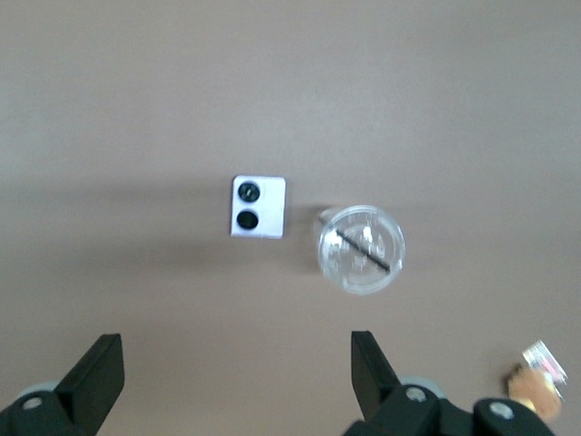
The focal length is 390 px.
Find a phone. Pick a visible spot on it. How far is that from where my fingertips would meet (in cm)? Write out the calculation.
Where the fingertips would meet: pixel (237, 338), depth ≈ 16.4 cm
Phone: pixel (257, 208), depth ≈ 56.2 cm
Ahead = object depth - fingertip depth = 56.2 - 16.4 = 39.8 cm
Right of the fingertips ≈ 0.4 cm
Down from the fingertips ≈ -4.2 cm
Total distance = sqrt(ahead^2 + right^2 + down^2) = sqrt(39.8^2 + 0.4^2 + (-4.2)^2) = 40.0 cm
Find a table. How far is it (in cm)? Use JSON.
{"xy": [91, 76], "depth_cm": 53.9}
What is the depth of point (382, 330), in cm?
59.2
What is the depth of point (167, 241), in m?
0.566
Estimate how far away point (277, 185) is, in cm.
56.0
